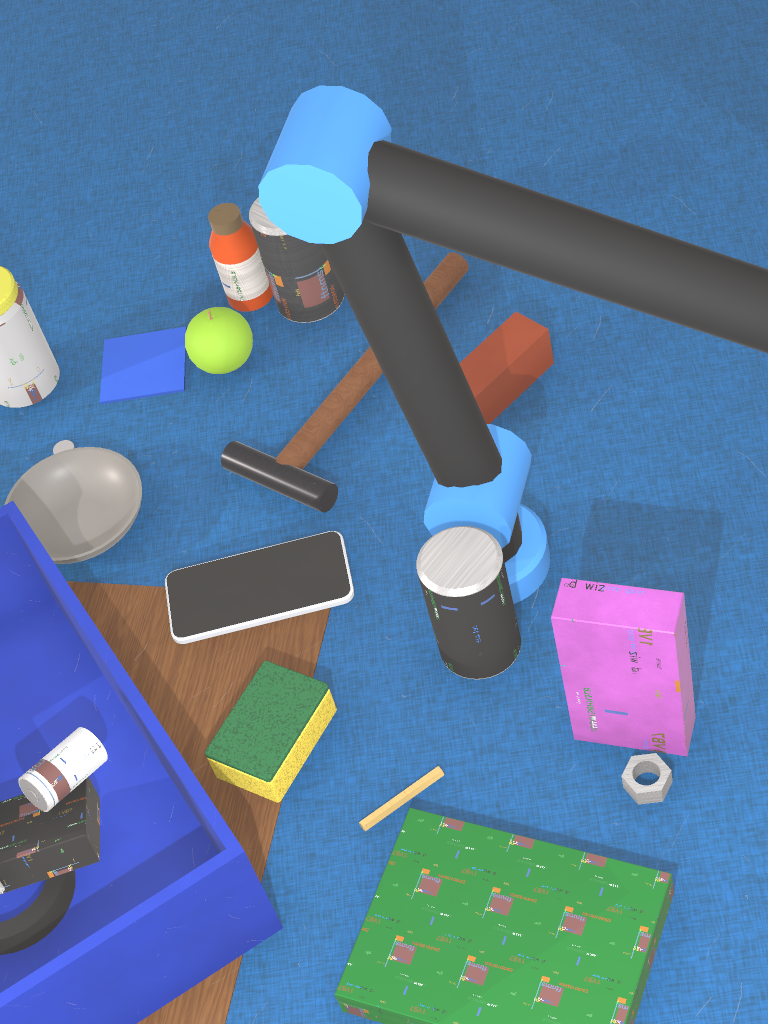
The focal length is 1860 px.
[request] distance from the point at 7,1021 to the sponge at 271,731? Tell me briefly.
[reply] Roughly 0.30 m.
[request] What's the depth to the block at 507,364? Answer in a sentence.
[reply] Its depth is about 1.62 m.
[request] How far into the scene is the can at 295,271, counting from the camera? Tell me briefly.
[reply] Estimated at 1.70 m.
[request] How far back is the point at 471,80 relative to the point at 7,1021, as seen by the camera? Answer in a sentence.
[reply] The point at 471,80 is 0.68 m farther back.
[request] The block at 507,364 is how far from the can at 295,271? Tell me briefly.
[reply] About 0.22 m.
